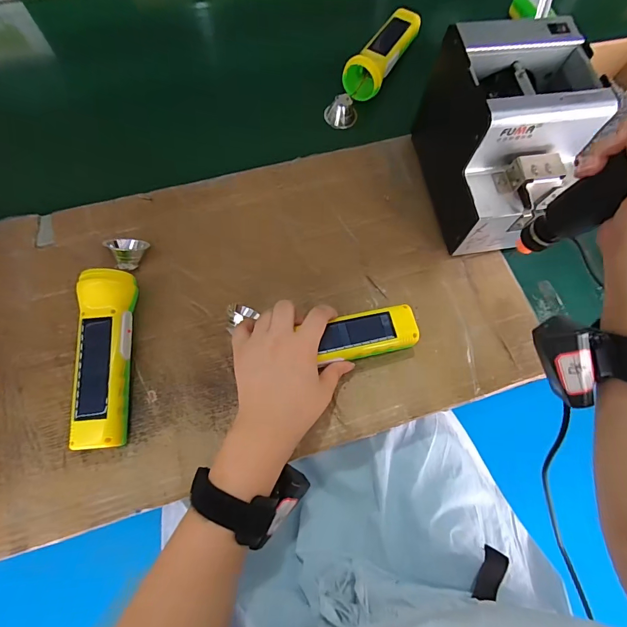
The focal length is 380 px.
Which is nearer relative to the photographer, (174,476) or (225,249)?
(174,476)

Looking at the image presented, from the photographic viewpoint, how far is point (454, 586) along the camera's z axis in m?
0.362

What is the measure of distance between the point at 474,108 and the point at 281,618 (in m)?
0.492

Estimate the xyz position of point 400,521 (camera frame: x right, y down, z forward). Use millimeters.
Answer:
(92, 218, 395)

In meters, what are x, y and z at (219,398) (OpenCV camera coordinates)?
(-0.093, 0.085, 0.382)

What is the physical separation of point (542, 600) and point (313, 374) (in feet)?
1.241

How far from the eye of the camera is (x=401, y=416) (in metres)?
0.377

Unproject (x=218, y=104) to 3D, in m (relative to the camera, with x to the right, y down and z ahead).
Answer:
(-0.229, -0.505, 0.926)

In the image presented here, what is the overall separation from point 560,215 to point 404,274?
0.165m

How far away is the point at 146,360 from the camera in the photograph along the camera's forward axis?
390 millimetres

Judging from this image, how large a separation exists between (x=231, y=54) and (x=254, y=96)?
0.100m

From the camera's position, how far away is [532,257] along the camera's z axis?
0.439 metres

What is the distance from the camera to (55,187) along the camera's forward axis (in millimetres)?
796

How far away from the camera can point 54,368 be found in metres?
0.386

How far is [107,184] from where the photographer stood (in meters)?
0.857

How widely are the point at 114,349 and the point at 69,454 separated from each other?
0.107 metres

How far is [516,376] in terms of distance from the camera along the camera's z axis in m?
0.389

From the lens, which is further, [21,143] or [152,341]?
[21,143]

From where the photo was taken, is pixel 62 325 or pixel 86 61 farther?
pixel 86 61

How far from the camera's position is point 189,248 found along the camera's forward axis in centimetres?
43.4

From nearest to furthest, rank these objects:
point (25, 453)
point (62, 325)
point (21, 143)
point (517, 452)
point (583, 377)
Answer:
point (583, 377) → point (25, 453) → point (62, 325) → point (517, 452) → point (21, 143)

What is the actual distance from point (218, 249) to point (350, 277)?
6.04 inches

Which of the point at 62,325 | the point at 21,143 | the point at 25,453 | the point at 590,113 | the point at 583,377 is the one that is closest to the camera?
the point at 583,377
